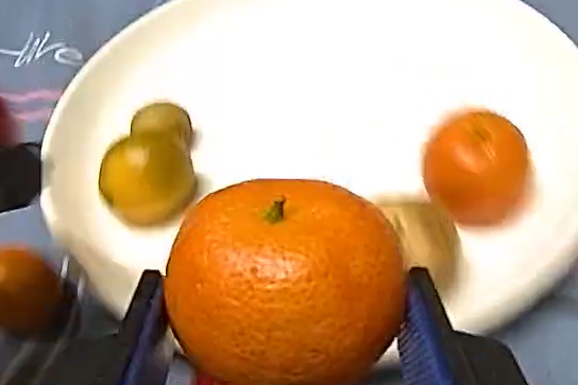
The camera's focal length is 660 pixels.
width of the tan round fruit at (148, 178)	4.1cm
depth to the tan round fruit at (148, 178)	26.2cm
